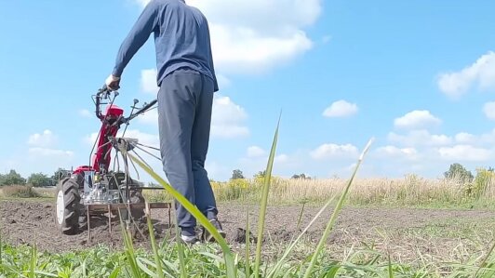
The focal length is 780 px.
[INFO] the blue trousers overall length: 0.95 m
